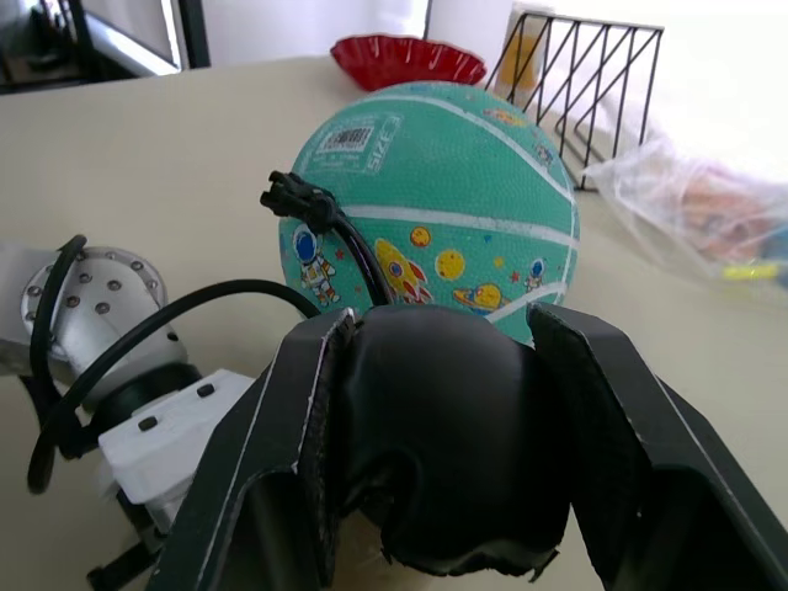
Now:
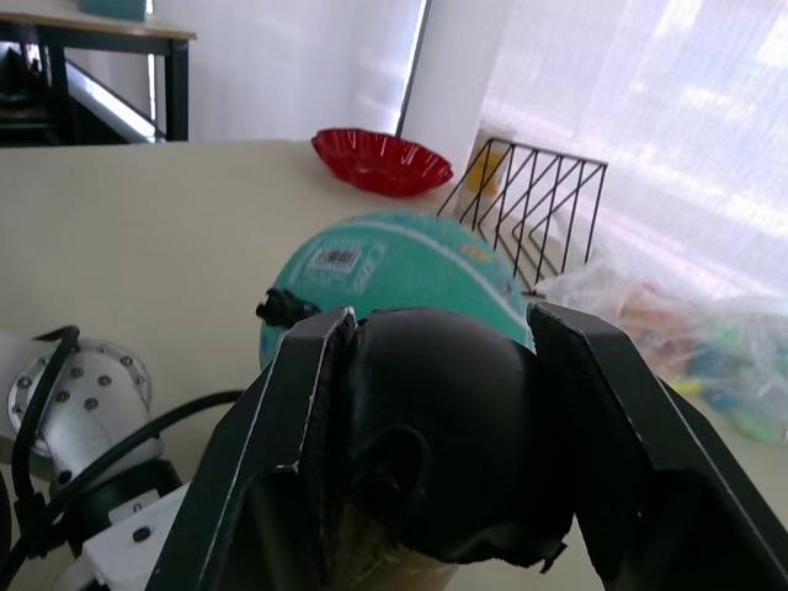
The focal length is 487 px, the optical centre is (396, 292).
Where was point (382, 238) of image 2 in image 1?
[397, 110]
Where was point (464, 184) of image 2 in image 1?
[497, 77]
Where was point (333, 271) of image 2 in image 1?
[344, 152]
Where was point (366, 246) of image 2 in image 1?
[379, 121]
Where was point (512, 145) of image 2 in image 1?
[549, 20]
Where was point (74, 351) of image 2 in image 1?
[81, 258]
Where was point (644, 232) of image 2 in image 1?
[709, 110]
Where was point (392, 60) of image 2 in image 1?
out of view
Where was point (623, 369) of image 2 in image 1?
on the gripper
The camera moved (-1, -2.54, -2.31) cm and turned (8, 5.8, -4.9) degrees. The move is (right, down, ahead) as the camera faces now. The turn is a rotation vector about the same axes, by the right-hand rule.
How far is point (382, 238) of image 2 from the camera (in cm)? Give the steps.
Match in image 1: (397, 110)
Lens distortion: small
Without the rotation = (397, 110) rotated by (-8, -5.8, 4.9) degrees = (361, 182)
Shift in y = 182 - 238 = -56 px
Pixels from centre = 182 - 292 = -110 px
Depth = (focal length * move down - pixels from centre * move ahead) / shift = (487 * (-2.54) - (-110) * (-2.31)) / (-56) = (-1236.98 - 254.1) / (-56) = -1491.08 / (-56) = 26.6 cm
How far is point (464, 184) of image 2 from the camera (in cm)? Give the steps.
Match in image 1: (497, 77)
Lens distortion: small
Without the rotation = (497, 77) rotated by (-8, -5.8, 4.9) degrees = (457, 163)
Shift in y = 163 - 184 = -21 px
Pixels from centre = 163 - 292 = -129 px
Depth = (focal length * move down - pixels from centre * move ahead) / shift = (487 * (-2.54) - (-129) * (-2.31)) / (-21) = (-1236.98 - 297.99) / (-21) = -1534.97 / (-21) = 73.1 cm
